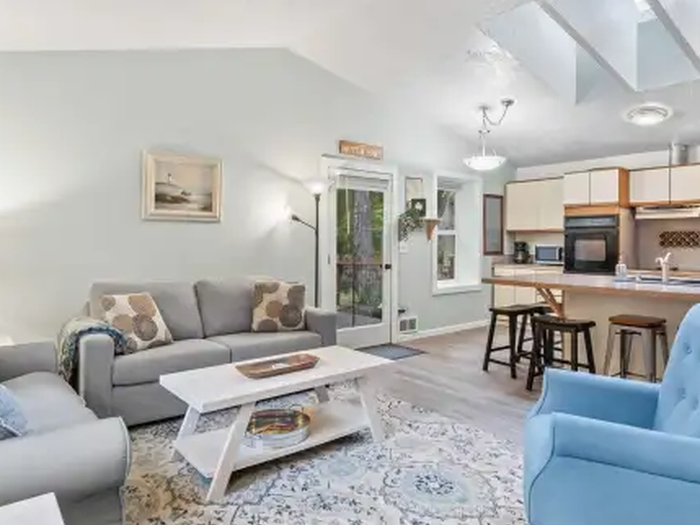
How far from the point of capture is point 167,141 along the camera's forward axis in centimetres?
416

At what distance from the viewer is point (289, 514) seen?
2.26m

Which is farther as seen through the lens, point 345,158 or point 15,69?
point 345,158

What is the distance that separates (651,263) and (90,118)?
595 centimetres

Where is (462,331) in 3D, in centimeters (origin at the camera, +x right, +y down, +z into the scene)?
(141, 85, 634)

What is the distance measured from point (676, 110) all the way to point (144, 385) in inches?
196

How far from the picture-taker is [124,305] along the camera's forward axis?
3529mm

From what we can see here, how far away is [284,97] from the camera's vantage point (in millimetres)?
4790

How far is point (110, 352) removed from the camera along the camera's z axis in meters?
3.12

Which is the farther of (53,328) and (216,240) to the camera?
(216,240)

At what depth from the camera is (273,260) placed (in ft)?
16.0

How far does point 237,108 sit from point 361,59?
1238 millimetres

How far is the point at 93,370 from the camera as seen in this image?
3.07 metres

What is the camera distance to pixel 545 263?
652 cm

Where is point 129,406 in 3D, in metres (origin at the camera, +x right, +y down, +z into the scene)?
(-1.32, 0.86, 3.20)

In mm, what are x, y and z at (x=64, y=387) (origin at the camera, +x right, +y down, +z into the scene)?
(-1427, 619, 2667)

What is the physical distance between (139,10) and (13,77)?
1179mm

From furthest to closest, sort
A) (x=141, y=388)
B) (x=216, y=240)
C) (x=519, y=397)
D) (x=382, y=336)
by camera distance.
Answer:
(x=382, y=336) > (x=216, y=240) > (x=519, y=397) > (x=141, y=388)

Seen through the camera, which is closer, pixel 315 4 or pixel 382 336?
pixel 315 4

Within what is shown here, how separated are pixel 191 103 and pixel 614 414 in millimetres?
3797

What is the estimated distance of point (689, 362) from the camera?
187cm

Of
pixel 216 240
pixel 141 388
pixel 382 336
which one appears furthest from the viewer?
pixel 382 336

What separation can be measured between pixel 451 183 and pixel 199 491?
16.3 ft
